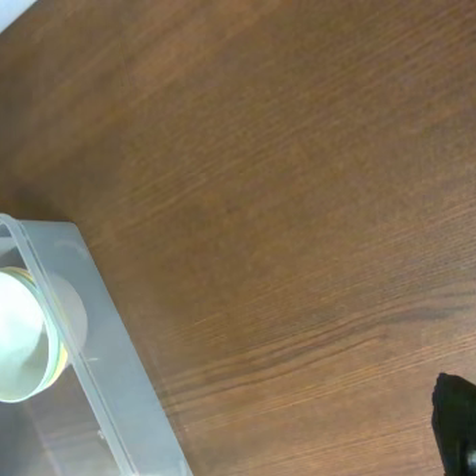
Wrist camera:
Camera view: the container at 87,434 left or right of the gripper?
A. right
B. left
B.

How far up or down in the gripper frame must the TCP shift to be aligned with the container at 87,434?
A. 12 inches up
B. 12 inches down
B.

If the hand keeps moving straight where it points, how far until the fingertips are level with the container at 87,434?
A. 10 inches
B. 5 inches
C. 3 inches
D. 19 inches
A.

